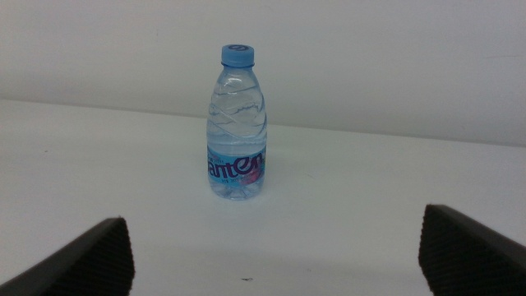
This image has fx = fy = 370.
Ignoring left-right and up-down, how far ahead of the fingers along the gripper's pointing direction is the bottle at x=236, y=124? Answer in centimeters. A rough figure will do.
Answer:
24 cm.
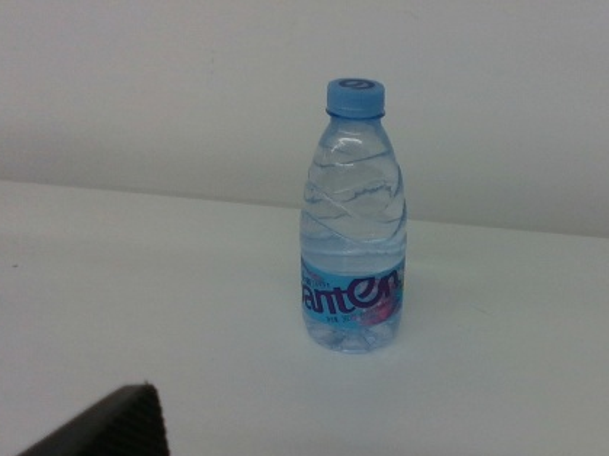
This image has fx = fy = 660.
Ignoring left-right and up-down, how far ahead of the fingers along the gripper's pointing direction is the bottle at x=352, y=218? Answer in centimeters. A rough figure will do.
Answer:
24 cm.
